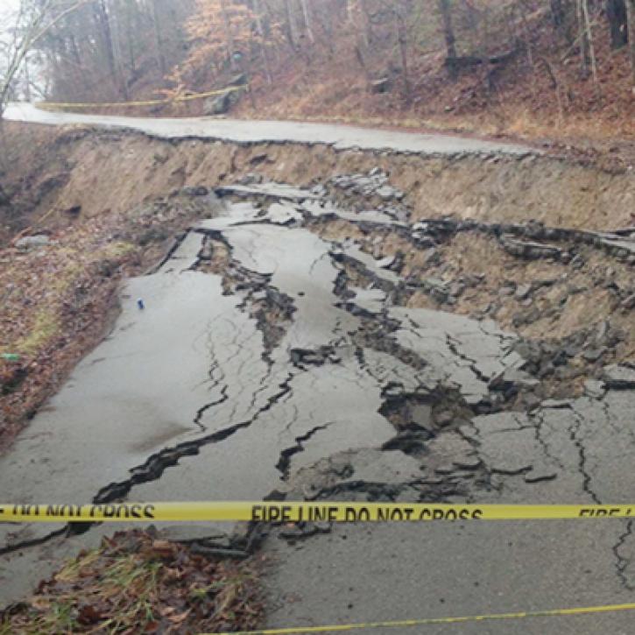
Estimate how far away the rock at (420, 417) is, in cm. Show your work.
Edges: (424, 404), (424, 428)
Actual size ≈ 22.9 cm
Size in the image = 428 − 404 = 24 px
Focal length ≈ 660 px
Distance = focal length × actual size ÷ size in the image = 660 × 22.9 ÷ 24 = 629.7 cm
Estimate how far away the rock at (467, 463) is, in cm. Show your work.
Edges: (453, 462), (481, 464)
Actual size ≈ 21.7 cm
Size in the image = √((481 − 453)² + (464 − 462)²) = 28 px
Distance = focal length × actual size ÷ size in the image = 660 × 21.7 ÷ 28 = 511.5 cm
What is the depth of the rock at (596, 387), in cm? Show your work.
Edges: (584, 389), (605, 390)
Actual size ≈ 18.9 cm
Size in the image = √((605 − 584)² + (390 − 389)²) = 21 px
Distance = focal length × actual size ÷ size in the image = 660 × 18.9 ÷ 21 = 594.0 cm
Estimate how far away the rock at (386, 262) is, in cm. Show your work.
Edges: (375, 264), (394, 260)
Actual size ≈ 31.8 cm
Size in the image = √((394 − 375)² + (264 − 260)²) = 19 px
Distance = focal length × actual size ÷ size in the image = 660 × 31.8 ÷ 19 = 1104.6 cm
